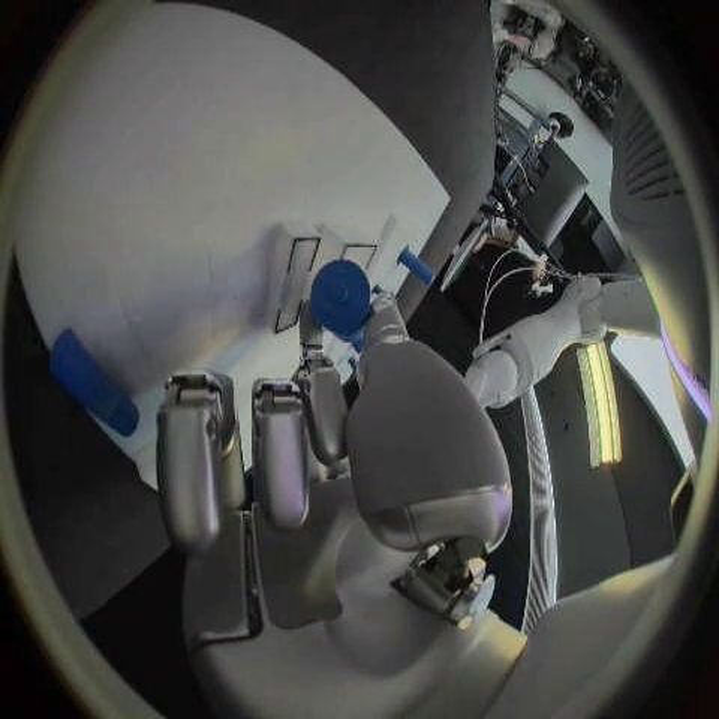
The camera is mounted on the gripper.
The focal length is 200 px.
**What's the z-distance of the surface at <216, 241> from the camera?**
The estimated depth of the surface at <216, 241> from the camera is 6.7 cm.

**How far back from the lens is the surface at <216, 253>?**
Measured from the camera, the surface at <216, 253> is 7.0 cm away.

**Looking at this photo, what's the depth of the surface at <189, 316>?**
From where the picture was taken, the surface at <189, 316> is about 7.5 cm away.

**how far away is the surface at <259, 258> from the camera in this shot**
The surface at <259, 258> lies at roughly 9.1 cm from the camera.

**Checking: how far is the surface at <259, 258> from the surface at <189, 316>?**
As the crow flies, the surface at <259, 258> to the surface at <189, 316> is 4.2 cm.

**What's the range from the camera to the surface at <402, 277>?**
In this image, the depth of the surface at <402, 277> is roughly 31.5 cm.

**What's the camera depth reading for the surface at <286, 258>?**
Relative to the camera, the surface at <286, 258> sits at a depth of 9.3 cm.

